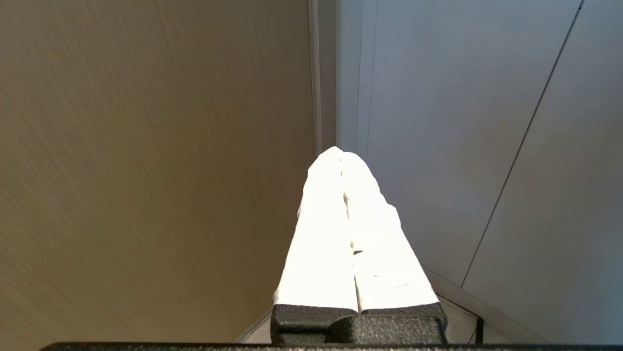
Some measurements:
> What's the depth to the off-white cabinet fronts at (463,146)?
The off-white cabinet fronts at (463,146) sit about 68.5 cm away.
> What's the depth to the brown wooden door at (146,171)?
The brown wooden door at (146,171) sits about 63.7 cm away.
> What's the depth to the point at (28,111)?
The point at (28,111) sits about 46.3 cm away.
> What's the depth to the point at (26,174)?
The point at (26,174) sits about 49.5 cm away.
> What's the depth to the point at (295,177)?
The point at (295,177) sits about 100.4 cm away.
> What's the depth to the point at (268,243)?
The point at (268,243) sits about 105.7 cm away.
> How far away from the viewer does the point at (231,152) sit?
77.0 cm, roughly.
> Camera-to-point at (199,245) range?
84.3 cm.
